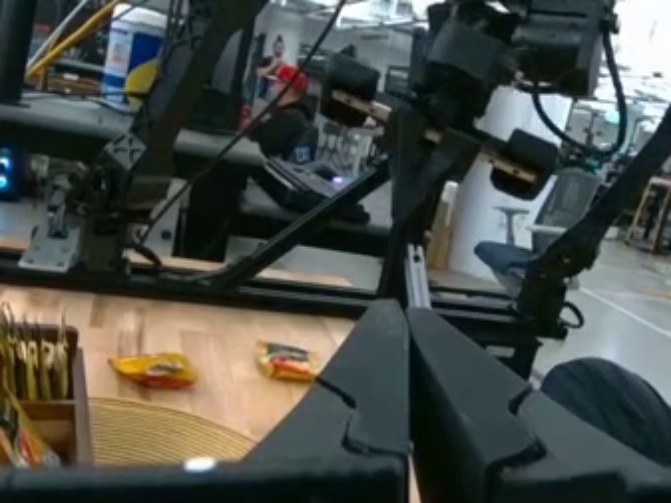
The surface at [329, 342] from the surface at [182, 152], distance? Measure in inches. Close to 16.3 in.
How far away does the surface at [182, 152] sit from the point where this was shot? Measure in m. 0.952 m from the camera.
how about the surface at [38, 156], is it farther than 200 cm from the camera no
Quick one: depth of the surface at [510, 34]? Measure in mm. About 491 mm.
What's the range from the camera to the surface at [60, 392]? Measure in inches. I'd estimate 15.1 in.
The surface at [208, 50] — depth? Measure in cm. It's about 64.9 cm away.
